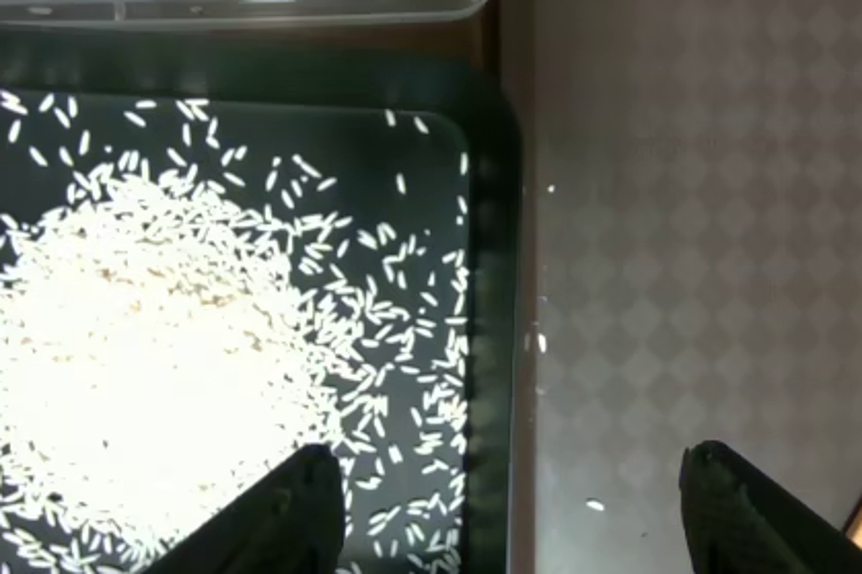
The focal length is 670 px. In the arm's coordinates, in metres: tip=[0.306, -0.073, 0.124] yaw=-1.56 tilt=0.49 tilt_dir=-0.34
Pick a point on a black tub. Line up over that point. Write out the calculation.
Black tub: at (486, 282)
Where the gripper would land: (433, 341)
Gap right in the image ≈ 0.017 m
Gap up in the image ≈ 0.020 m
Image right, in the arm's axes = (cos(yaw), sin(yaw)) = (cos(-1.56), sin(-1.56)) = (0.011, -1.000)
Image up, in the arm's axes = (-sin(yaw), cos(yaw)) = (1.000, 0.011)
Move = gap right × image right + gap up × image up = 0.017 × (0.011, -1.000) + 0.020 × (1.000, 0.011) = (0.020, -0.017) m
New position = tip + move = (0.306, -0.073) + (0.020, -0.017) = (0.326, -0.090) m
Length of the move = √(0.020² + (-0.017)²) = 0.026 m
Lined up before moving (within 0.02 m)? 0.026 ≥ 0.02, so no
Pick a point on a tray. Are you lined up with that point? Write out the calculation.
Tray: at (490, 344)
Where the gripper would land: (433, 341)
Gap right in the image ≈ 0.019 m
Gap up in the image ≈ -0.001 m
Image right, in the arm's axes = (cos(yaw), sin(yaw)) = (cos(-1.56), sin(-1.56)) = (0.011, -1.000)
Image up, in the arm's axes = (-sin(yaw), cos(yaw)) = (1.000, 0.011)
Move = gap right × image right + gap up × image up = 0.019 × (0.011, -1.000) + (-0.001) × (1.000, 0.011) = (-0.001, -0.019) m
New position = tip + move = (0.306, -0.073) + (-0.001, -0.019) = (0.305, -0.092) m
Length of the move = √((-0.001)² + (-0.019)²) = 0.019 m
Lined up (within 0.02 m)? 0.019 < 0.02, so yes
